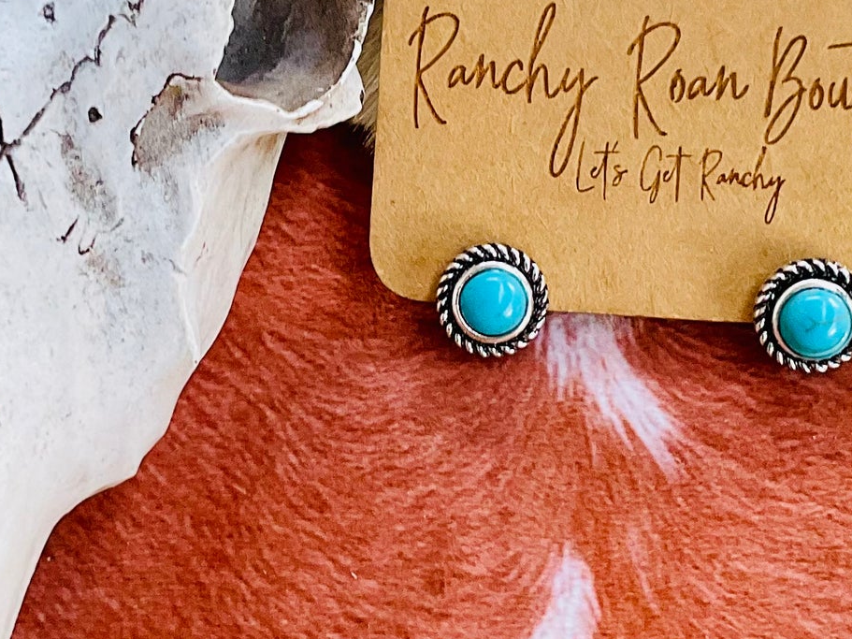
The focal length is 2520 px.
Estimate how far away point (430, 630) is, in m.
0.344
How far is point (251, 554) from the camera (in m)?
0.347
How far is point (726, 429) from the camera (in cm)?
35.5
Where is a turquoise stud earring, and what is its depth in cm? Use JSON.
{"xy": [493, 300], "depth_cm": 34.8}
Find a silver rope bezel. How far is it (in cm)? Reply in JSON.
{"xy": [465, 276], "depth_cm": 35.0}
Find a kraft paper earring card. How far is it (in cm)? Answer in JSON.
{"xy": [689, 107], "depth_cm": 35.5}
